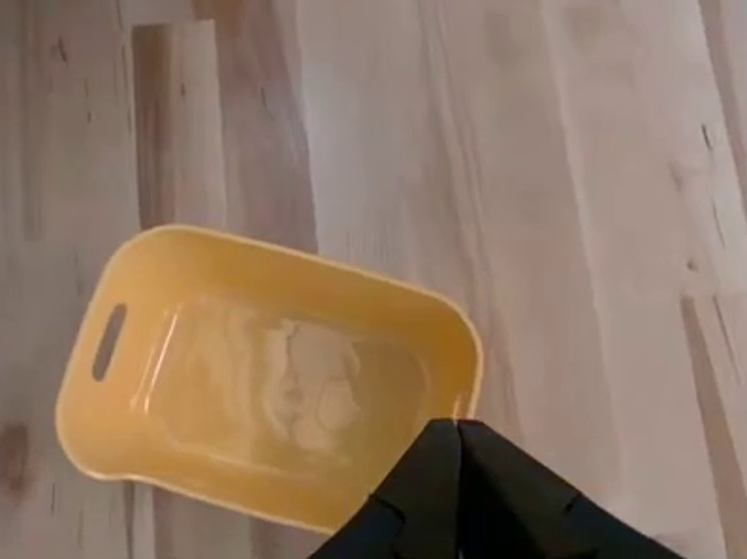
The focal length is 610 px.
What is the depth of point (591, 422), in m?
0.29
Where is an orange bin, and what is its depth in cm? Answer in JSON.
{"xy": [266, 367], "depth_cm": 29.0}
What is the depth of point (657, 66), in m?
0.33
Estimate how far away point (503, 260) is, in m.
0.31
